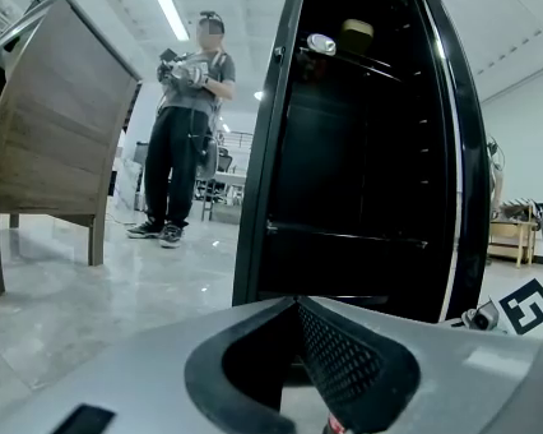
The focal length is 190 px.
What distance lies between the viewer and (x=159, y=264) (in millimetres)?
830

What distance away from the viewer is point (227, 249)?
4.546 ft

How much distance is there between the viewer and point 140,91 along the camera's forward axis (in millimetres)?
3407

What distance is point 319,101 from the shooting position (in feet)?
1.690

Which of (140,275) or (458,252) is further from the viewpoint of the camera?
(140,275)

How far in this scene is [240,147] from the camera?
3845 mm

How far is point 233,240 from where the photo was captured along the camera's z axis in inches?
70.59

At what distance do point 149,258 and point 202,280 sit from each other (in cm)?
33.7

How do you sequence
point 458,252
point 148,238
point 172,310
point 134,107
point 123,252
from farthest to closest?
point 134,107, point 148,238, point 123,252, point 172,310, point 458,252

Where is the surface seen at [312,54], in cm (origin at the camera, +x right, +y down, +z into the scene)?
(7.3, -31.7, 29.1)

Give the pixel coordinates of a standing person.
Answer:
(185, 125)

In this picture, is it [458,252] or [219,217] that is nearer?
[458,252]

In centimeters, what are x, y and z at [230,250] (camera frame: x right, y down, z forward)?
(-29.7, 24.3, 137.5)

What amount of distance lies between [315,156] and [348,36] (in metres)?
0.426

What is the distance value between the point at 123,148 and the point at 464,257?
197.99 inches

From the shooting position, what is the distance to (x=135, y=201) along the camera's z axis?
321.4 cm

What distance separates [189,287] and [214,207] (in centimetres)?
287.8

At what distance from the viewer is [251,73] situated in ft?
10.434
